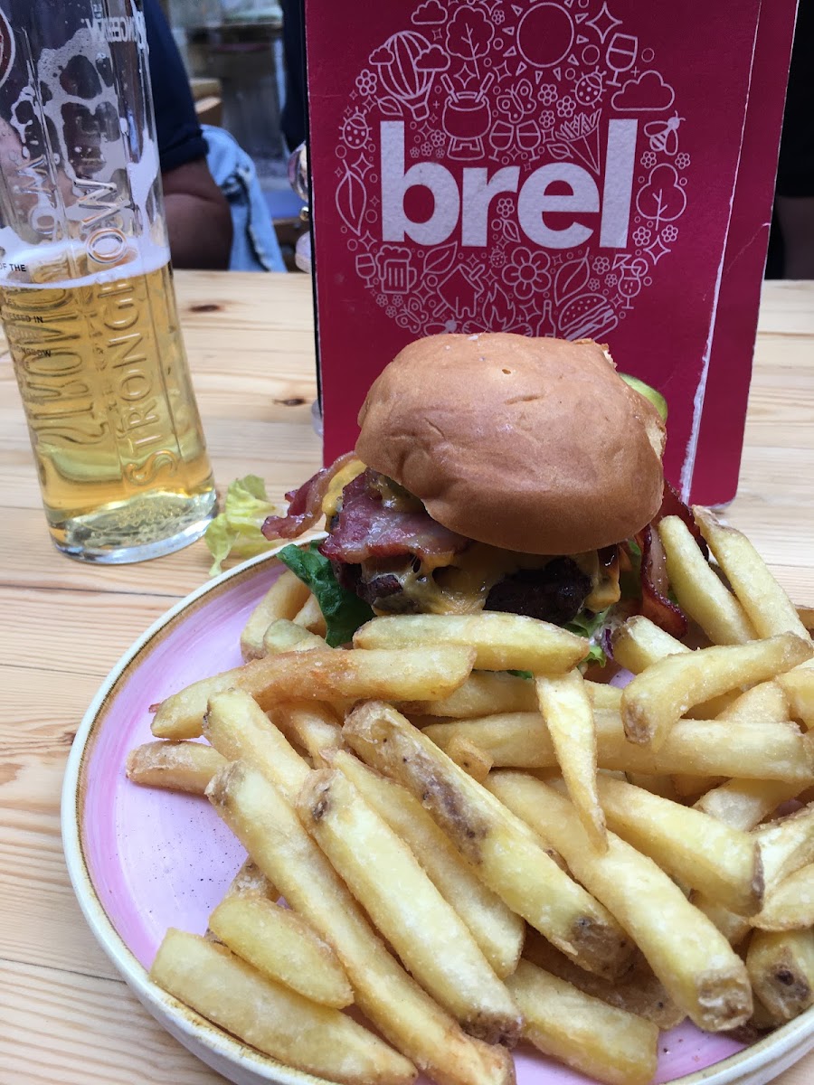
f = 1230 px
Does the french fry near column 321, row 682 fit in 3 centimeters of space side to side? yes
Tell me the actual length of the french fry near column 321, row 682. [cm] 8.8 centimeters
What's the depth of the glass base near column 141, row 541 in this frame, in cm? 51.3 centimeters
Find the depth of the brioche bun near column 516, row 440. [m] 0.368 meters
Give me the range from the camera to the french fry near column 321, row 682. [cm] 34.0 centimeters
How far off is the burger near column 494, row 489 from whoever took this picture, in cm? 36.5 centimeters
